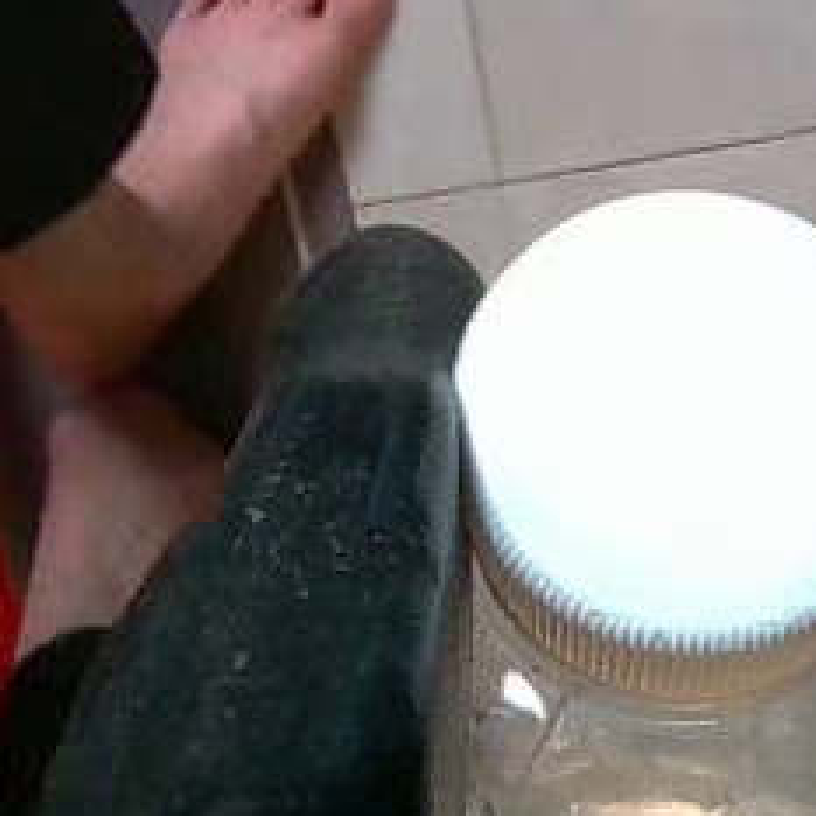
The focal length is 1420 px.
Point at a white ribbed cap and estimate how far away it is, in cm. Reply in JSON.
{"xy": [695, 390], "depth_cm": 7.8}
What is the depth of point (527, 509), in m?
0.075
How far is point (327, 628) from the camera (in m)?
0.061
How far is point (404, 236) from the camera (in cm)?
9.3
